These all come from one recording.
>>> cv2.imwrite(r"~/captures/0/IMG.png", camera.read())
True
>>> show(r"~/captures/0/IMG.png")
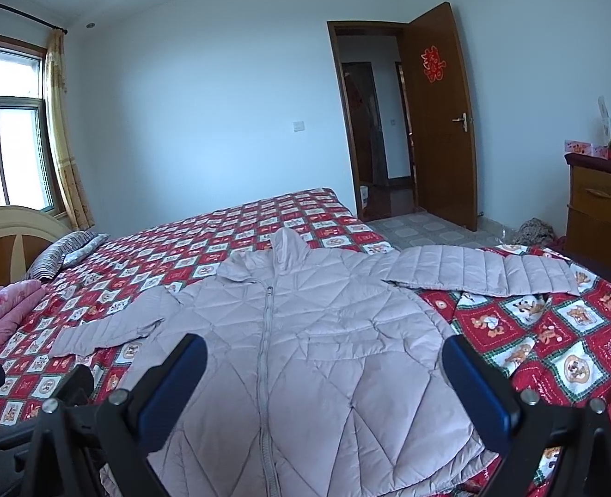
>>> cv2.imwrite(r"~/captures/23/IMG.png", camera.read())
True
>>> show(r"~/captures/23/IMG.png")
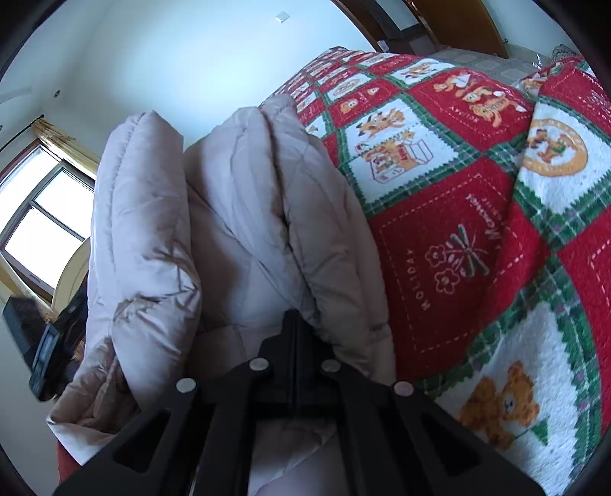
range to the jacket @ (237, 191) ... 0.1 m
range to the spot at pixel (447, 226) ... 0.1 m
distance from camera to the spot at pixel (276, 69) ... 1.5 m
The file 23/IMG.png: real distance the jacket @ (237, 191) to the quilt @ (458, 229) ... 0.1 m
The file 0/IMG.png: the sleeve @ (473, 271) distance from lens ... 0.4 m
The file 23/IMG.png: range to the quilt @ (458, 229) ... 0.1 m
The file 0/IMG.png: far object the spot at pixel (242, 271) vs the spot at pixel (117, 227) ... The spot at pixel (117, 227)
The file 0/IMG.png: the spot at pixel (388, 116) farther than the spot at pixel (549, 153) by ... 2.7 m
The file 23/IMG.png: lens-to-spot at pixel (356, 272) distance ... 0.1 m
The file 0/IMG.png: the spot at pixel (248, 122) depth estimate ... 2.3 m
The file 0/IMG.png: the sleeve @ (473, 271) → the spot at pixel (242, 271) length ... 0.5 m
